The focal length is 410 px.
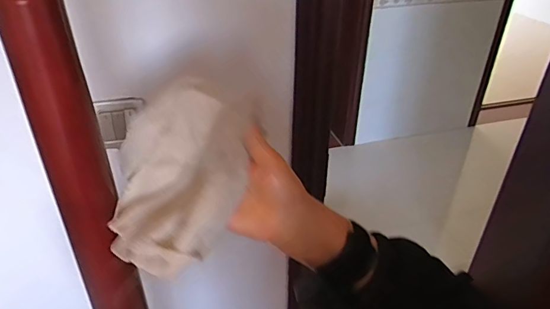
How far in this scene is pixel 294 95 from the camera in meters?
0.759

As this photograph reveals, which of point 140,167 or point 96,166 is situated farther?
point 140,167

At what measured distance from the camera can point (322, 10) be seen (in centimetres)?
69.0

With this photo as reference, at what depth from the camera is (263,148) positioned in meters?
0.394

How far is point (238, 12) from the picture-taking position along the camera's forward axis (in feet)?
2.214

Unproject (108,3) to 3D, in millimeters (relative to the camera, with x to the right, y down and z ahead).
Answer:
(-242, -219, 599)

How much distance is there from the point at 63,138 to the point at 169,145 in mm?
99

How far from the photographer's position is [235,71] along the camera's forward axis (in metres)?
0.710

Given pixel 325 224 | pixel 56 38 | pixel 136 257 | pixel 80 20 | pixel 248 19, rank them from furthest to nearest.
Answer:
pixel 248 19, pixel 80 20, pixel 325 224, pixel 136 257, pixel 56 38

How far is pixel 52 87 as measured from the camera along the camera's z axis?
0.326 metres

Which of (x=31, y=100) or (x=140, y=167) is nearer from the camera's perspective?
(x=31, y=100)

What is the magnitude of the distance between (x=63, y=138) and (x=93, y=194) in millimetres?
61

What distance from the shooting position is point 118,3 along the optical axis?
0.601 metres

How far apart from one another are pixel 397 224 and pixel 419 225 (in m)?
0.127

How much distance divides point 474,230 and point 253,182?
1933 mm

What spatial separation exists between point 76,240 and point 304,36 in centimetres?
48.4

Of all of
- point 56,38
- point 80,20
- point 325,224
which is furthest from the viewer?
point 80,20

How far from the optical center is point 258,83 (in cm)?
72.4

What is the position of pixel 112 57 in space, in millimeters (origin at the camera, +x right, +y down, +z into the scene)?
(-250, -149, 636)

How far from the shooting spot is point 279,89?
2.454 ft

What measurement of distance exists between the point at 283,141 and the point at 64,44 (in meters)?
0.504

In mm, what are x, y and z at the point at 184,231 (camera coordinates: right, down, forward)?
(-77, 66, 351)
